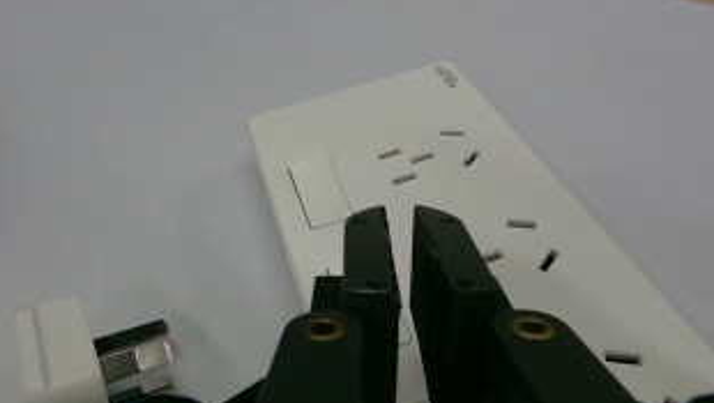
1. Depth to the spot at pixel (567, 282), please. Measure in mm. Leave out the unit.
129
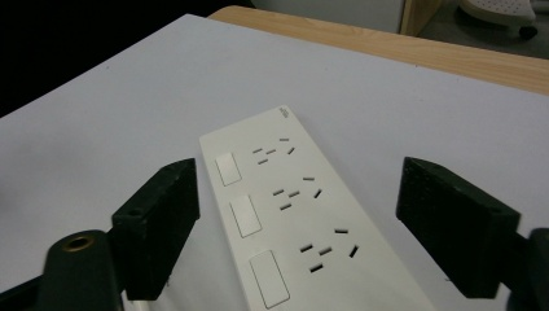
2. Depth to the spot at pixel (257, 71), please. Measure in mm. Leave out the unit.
344
